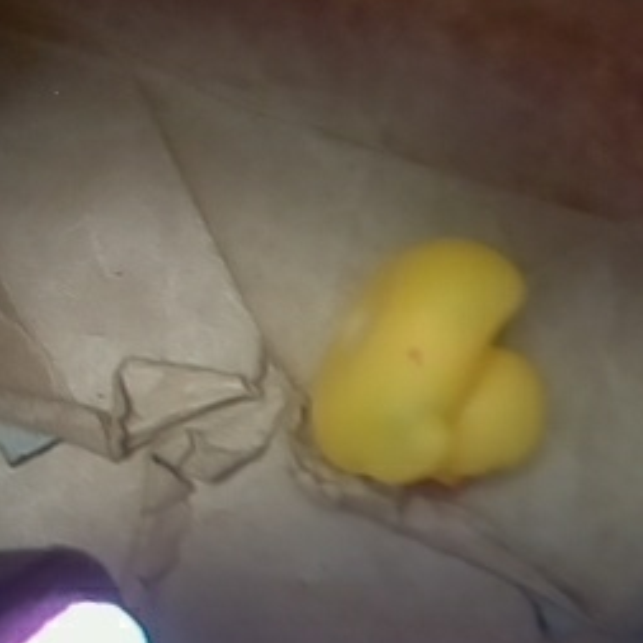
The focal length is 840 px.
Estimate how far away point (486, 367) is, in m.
0.106
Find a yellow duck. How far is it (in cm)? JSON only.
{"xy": [420, 397], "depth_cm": 9.6}
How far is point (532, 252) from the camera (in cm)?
13.1
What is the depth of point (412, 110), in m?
0.128
